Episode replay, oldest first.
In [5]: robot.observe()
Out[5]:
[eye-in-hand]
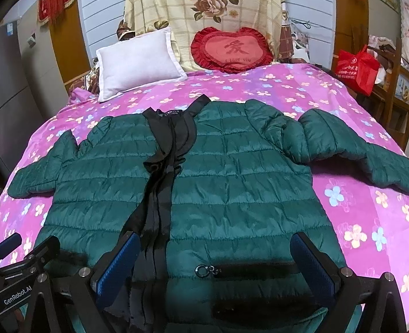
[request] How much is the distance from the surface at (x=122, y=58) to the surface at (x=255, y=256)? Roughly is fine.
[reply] 95 cm
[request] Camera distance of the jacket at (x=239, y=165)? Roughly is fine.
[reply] 27 cm
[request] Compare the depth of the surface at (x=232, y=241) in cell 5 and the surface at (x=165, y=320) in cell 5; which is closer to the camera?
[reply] the surface at (x=165, y=320) in cell 5
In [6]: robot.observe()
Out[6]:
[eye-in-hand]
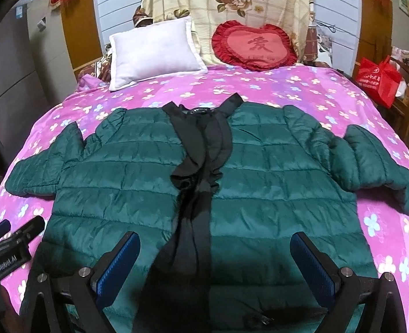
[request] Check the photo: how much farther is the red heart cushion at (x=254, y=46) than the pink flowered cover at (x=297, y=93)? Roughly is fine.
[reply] 27 cm
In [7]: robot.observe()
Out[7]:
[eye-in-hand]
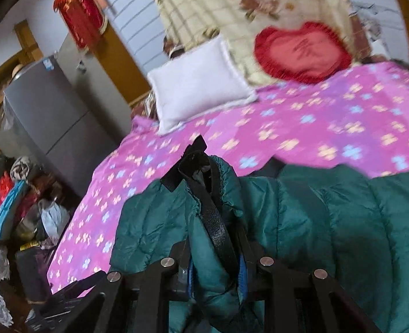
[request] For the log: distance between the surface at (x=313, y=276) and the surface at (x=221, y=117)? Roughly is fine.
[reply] 58 cm
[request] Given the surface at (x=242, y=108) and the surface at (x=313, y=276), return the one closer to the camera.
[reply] the surface at (x=313, y=276)
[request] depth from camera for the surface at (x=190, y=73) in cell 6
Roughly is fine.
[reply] 69 cm
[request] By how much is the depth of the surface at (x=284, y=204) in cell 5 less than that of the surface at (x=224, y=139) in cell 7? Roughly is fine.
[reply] 28 cm
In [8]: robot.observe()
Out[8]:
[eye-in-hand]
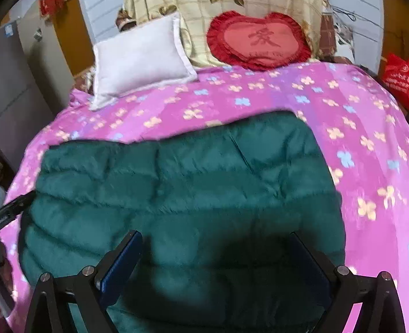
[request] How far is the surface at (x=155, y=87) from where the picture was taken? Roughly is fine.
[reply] 58 cm
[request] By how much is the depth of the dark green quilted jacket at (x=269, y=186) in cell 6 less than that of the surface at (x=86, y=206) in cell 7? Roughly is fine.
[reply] 44 cm
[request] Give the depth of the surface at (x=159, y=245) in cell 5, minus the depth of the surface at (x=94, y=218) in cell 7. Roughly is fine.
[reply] -36 cm
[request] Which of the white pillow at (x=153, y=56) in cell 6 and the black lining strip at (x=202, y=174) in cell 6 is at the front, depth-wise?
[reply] the black lining strip
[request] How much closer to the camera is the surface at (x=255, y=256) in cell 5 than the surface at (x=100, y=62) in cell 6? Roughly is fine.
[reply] 60 cm
